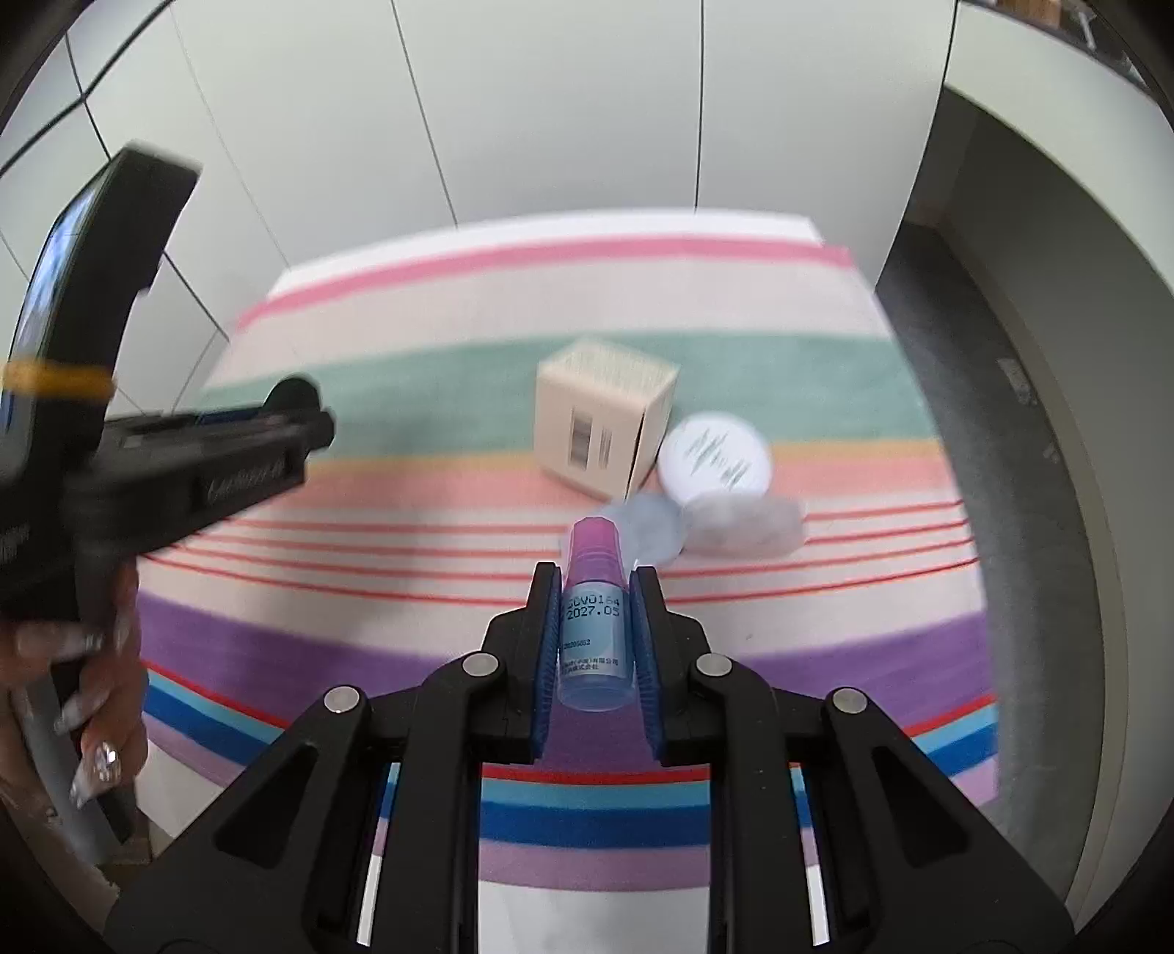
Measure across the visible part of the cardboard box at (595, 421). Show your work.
Real span ≈ 6.7 cm
Edges: (579, 487), (615, 346)
Apparent span = √((615 − 579)² + (487 − 346)²) = 146 px
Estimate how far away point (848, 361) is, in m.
0.253
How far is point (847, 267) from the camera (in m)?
0.302
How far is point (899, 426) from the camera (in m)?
0.227
